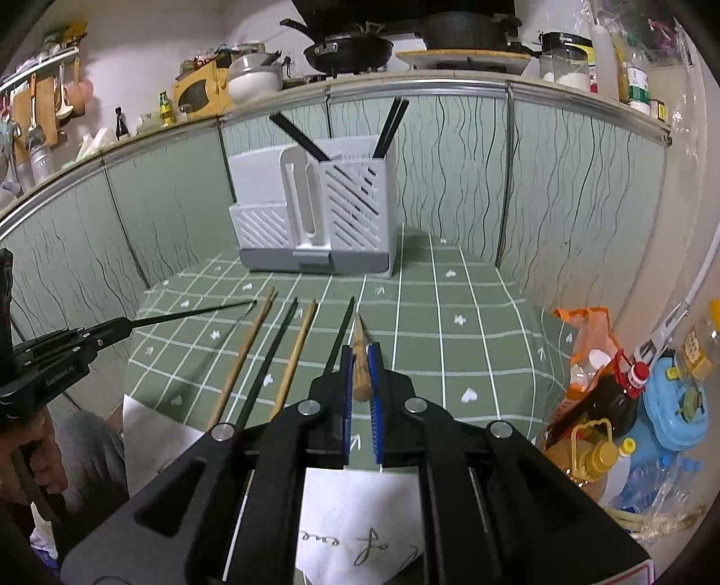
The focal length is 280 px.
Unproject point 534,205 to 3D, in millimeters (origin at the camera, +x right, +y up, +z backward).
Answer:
(402, 186, -514)

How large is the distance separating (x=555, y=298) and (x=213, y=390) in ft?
2.53

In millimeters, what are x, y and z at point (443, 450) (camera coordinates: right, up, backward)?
(22, -42, -61)

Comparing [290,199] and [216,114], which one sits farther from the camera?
[216,114]

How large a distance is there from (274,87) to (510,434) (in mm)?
975

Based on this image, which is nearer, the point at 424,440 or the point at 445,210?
the point at 424,440

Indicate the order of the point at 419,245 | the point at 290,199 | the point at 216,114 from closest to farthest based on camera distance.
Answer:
1. the point at 290,199
2. the point at 419,245
3. the point at 216,114

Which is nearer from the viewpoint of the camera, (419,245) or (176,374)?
(176,374)

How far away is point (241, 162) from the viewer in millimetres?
351

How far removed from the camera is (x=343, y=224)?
1.142 feet

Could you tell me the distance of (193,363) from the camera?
0.27 metres

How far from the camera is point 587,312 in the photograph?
498mm

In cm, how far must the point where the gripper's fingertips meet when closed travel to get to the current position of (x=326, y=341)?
16.7

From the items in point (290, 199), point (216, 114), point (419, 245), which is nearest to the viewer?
point (290, 199)

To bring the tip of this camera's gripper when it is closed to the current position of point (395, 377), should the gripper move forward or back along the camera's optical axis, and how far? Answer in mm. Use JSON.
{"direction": "back", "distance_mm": 30}

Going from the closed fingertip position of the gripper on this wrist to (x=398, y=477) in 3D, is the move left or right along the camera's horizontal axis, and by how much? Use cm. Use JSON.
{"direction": "right", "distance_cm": 3.0}

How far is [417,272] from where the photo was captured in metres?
0.39

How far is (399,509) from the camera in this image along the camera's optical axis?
5.81 inches

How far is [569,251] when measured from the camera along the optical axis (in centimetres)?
52.3

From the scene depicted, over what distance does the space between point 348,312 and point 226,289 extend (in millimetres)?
208

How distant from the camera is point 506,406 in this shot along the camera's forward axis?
20.3 centimetres

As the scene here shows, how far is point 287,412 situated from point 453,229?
2.192 ft

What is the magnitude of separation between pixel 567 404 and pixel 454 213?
51.1 centimetres

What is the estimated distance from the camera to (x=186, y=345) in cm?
29.8

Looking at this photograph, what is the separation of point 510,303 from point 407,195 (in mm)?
447

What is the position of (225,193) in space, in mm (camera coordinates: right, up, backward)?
(-483, 347, -897)

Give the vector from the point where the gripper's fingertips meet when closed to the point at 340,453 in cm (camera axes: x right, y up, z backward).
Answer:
(-0.6, -0.9, 6.3)
